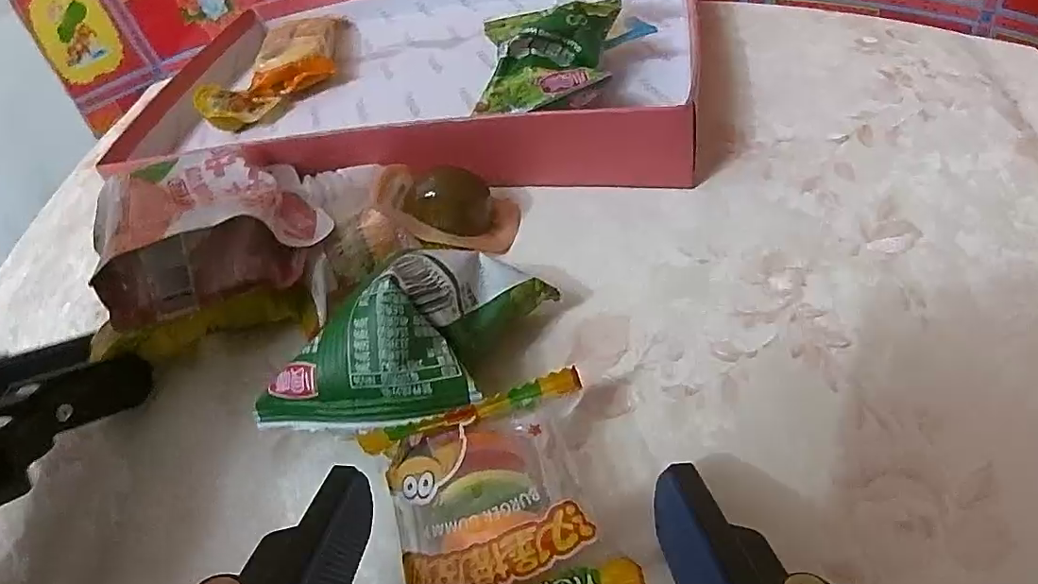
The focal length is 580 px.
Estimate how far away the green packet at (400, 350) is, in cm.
13.5
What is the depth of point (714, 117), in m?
0.204
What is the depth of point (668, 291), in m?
0.160
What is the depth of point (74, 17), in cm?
33.1
